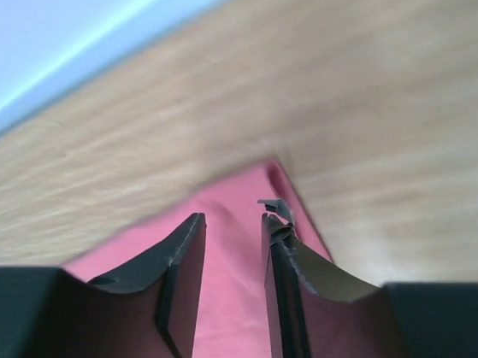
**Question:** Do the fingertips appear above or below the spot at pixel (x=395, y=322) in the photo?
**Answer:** Above.

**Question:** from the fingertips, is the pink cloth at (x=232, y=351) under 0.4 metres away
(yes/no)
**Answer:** Yes.

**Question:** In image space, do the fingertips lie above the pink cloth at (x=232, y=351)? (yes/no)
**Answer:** Yes.

